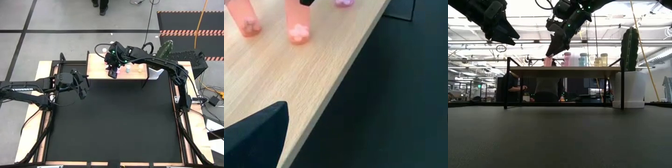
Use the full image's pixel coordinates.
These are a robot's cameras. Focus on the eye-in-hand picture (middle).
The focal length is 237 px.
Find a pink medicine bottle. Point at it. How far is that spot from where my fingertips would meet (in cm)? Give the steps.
Where the fingertips would meet: pixel (367, 115), depth ≈ 11.0 cm
Pink medicine bottle: pixel (298, 14), depth ≈ 22.0 cm
Forward = object depth - fingertip depth = 22.0 - 11.0 = 11.0 cm
Right of the fingertips ≈ -5.4 cm
Down from the fingertips ≈ -7.5 cm
Straight-line distance = √(forward² + right² + down²) = √(11.0² + (-5.4)² + (-7.5)²) = 14.4 cm
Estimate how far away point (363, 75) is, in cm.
39.5
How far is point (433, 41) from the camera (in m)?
0.43
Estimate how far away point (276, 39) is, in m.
0.25
